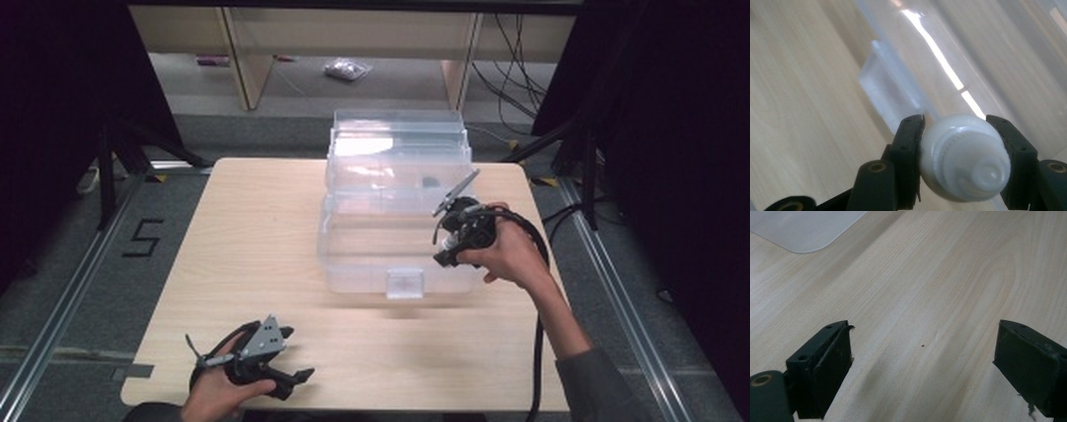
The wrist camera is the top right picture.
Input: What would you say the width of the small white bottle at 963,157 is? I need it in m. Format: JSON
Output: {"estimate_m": 0.032}
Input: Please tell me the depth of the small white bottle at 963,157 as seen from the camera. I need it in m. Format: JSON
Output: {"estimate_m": 0.072}
